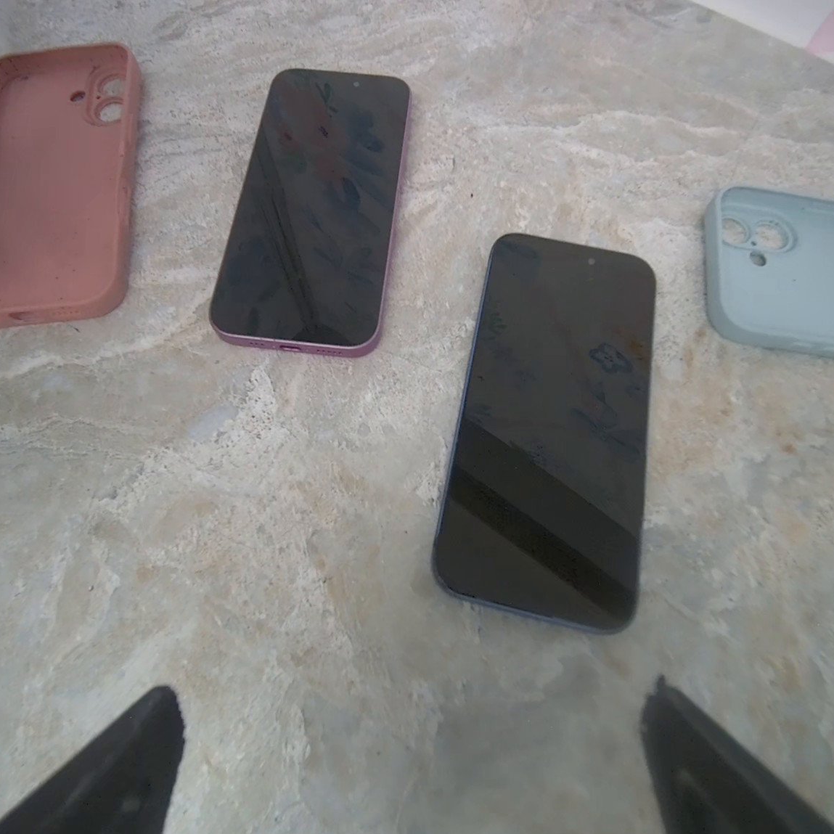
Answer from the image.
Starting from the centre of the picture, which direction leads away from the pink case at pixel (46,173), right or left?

right

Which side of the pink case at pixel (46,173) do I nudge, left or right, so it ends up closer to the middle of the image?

left

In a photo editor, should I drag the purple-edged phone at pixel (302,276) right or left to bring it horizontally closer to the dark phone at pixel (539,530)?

right

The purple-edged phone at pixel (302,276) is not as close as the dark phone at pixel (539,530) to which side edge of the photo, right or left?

right

